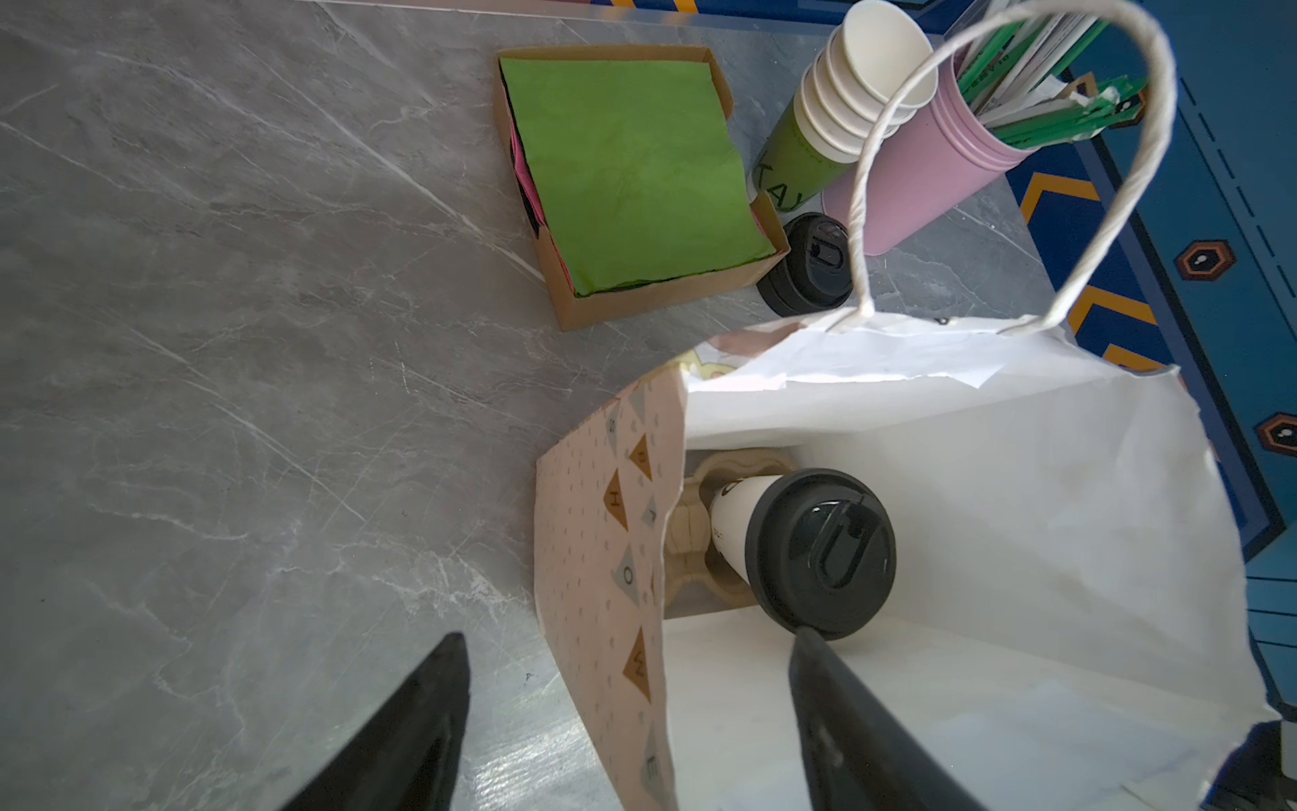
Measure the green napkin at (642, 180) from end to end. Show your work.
Physical size ≈ 19.4 cm
Endpoints: (604, 61), (674, 278)
Size in the image = √((674 - 604)² + (278 - 61)²) = 228 px
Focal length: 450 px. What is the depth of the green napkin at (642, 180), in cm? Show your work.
Depth = focal length · physical size / size in the image = 450 · 19.4 / 228 = 38.3 cm
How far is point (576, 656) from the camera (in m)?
0.18
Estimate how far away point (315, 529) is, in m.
0.30
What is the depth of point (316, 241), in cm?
34.3
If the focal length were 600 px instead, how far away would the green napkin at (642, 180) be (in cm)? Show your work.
Depth = focal length · physical size / size in the image = 600 · 19.4 / 228 = 51.1 cm
